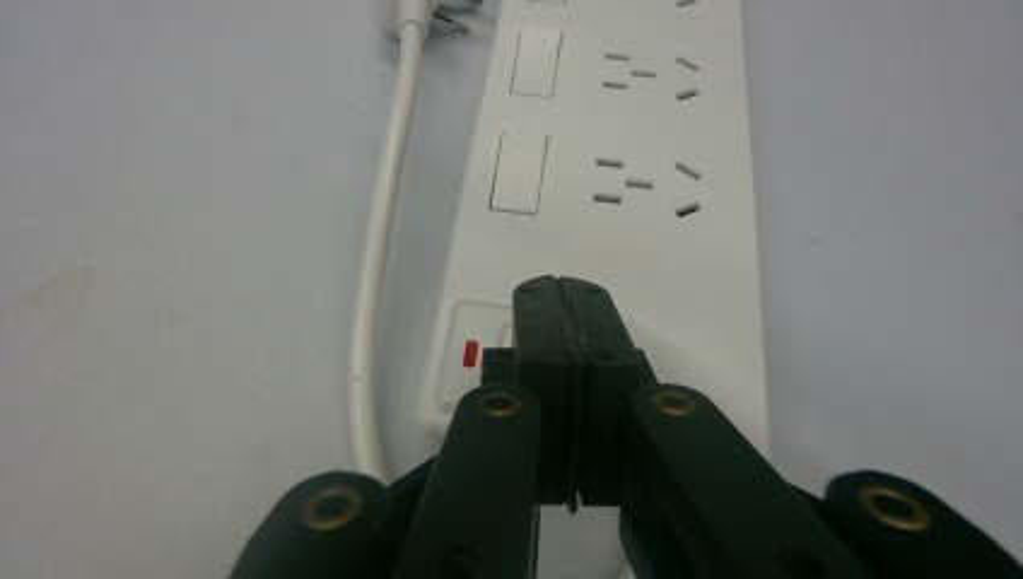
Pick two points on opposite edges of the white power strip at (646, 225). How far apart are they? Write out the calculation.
True span ≈ 8.4 cm
Opposite edges: (457, 225), (753, 225)
Span in pixels = 753 - 457 = 296 px
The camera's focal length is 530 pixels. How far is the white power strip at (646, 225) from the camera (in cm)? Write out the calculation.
Distance = focal length * true span / span in pixels = 530 * 8.4 / 296 = 15.0 cm
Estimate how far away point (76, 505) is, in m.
0.14
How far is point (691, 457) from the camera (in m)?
0.06
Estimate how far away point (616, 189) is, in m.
0.15
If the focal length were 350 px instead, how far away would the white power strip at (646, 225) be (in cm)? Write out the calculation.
Distance = focal length * true span / span in pixels = 350 * 8.4 / 296 = 9.9 cm
